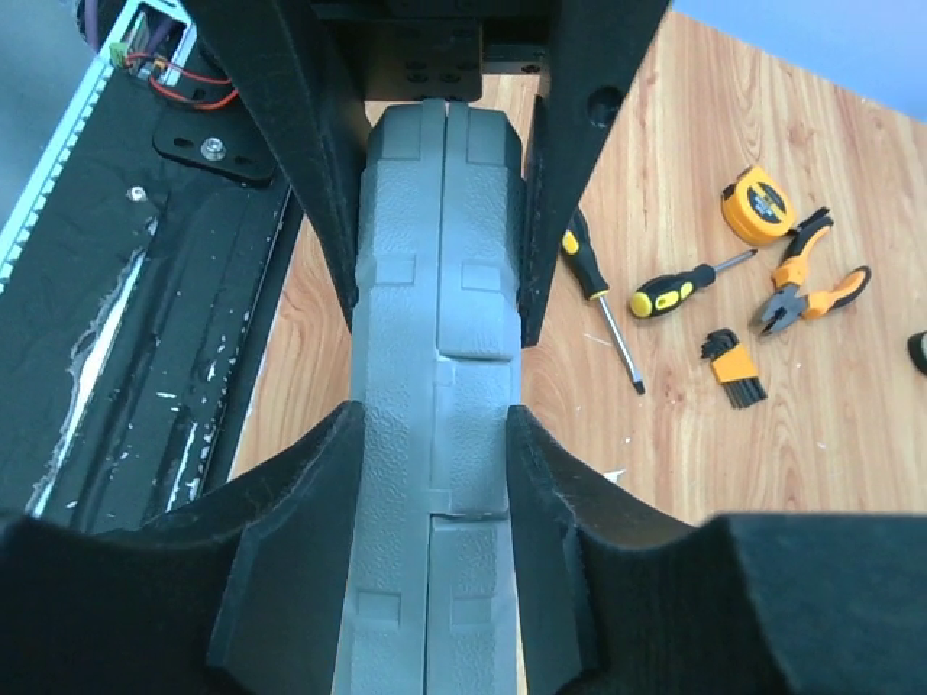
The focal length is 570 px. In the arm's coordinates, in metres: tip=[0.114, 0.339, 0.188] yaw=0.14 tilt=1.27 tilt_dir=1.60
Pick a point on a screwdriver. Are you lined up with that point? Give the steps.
Screwdriver: at (577, 246)
Where the gripper would land if lowered vertically: (434, 417)
Error right in the image ≈ 0.150 m
Error up in the image ≈ 0.172 m
Image right, in the arm's axes = (cos(yaw), sin(yaw)) = (cos(0.14), sin(0.14)) = (0.990, 0.140)
Image up, in the arm's axes = (-sin(yaw), cos(yaw)) = (-0.140, 0.990)
Move = error right · image right + error up · image up = 0.150 · (0.990, 0.140) + 0.172 · (-0.140, 0.990) = (0.124, 0.191) m
Goal = tip + move = (0.114, 0.339) + (0.124, 0.191) = (0.238, 0.530) m
Distance to move = √(0.124² + 0.191²) = 0.228 m
Lined up (within 0.02 m)? 0.228 ≥ 0.02, so no
